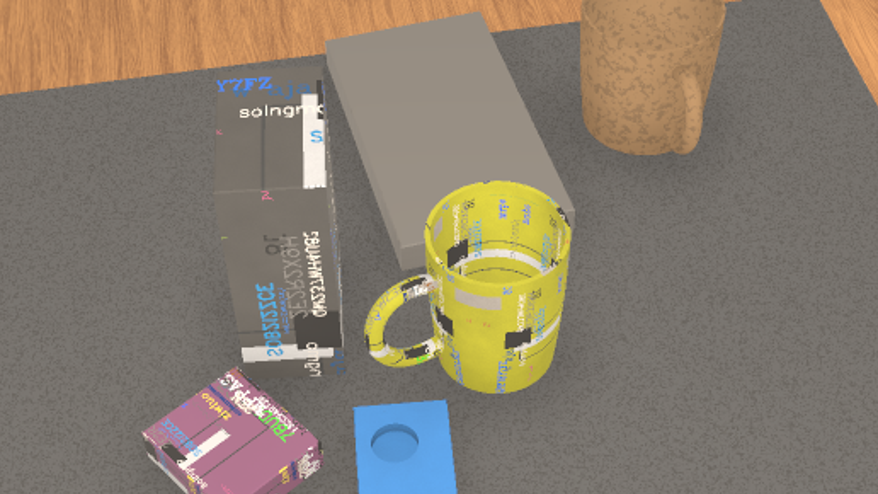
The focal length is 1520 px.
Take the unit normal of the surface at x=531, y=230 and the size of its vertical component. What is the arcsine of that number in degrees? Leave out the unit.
2
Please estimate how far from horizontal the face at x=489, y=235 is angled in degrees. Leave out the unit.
87
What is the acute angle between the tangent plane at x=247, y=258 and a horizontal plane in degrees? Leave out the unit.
90
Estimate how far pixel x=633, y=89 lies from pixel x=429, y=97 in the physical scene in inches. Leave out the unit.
5.1
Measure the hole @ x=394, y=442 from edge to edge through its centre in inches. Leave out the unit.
1.0
